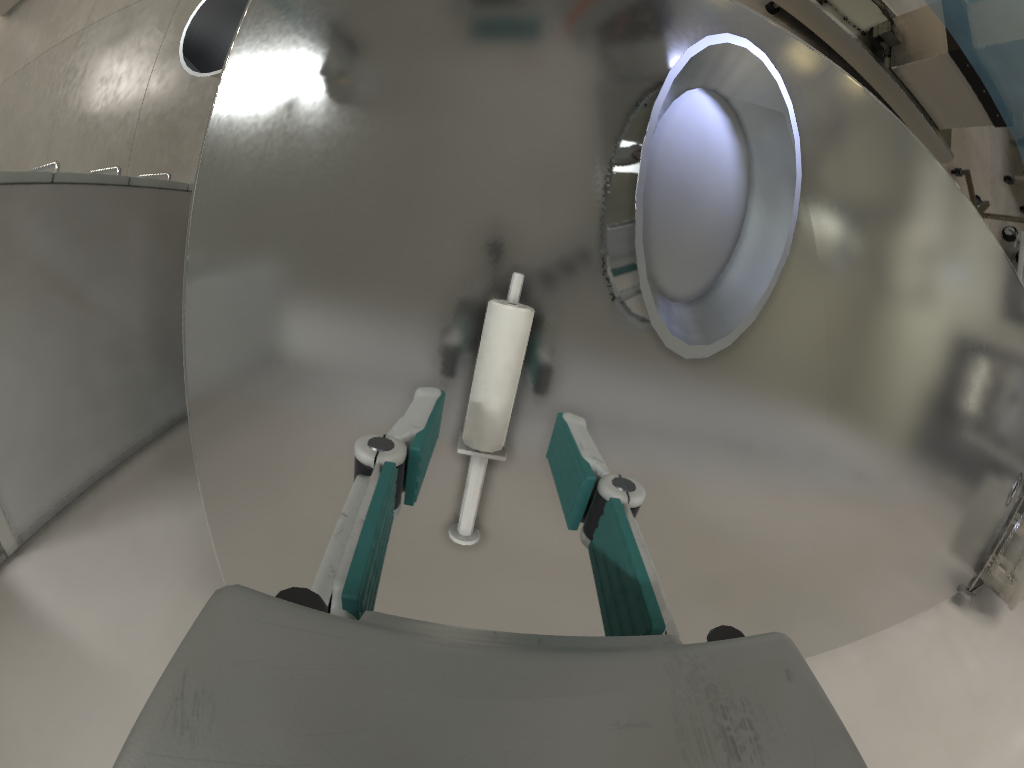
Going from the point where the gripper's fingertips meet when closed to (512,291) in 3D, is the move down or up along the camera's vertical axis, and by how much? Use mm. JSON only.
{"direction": "up", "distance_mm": 71}

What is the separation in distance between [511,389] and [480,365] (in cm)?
2.0

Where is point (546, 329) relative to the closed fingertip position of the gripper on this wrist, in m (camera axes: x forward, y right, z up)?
(0.048, 0.025, 0.055)

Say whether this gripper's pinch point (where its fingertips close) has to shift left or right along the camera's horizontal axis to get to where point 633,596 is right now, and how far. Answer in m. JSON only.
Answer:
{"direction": "right", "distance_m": 0.036}

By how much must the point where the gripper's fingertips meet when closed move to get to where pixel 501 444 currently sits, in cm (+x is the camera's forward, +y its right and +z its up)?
(4.9, 0.0, -0.8)

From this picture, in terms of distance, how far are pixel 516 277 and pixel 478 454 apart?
0.095m

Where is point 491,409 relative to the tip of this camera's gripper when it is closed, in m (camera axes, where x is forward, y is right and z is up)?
(0.036, -0.004, 0.012)

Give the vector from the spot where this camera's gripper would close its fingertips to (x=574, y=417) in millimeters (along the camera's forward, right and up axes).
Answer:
(10, 34, 10)

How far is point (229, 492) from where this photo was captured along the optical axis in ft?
0.810

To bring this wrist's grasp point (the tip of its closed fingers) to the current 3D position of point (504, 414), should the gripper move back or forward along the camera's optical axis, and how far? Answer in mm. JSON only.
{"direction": "forward", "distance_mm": 41}

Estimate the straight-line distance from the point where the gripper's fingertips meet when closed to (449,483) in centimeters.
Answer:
9.2

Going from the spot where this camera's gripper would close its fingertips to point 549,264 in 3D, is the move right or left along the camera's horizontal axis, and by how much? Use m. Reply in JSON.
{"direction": "right", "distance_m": 0.026}

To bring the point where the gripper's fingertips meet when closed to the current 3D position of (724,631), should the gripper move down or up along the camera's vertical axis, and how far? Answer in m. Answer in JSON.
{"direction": "down", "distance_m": 0.020}

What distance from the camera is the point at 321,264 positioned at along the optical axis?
201mm

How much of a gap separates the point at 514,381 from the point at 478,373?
1.9 cm

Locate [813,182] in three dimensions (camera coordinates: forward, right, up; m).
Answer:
(0.191, 0.202, 0.135)

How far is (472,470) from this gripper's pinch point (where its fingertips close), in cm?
6.4

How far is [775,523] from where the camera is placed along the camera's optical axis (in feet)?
0.911

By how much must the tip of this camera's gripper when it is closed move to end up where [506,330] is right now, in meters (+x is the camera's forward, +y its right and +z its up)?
(0.023, 0.003, 0.051)

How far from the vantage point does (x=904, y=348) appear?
9.13 inches
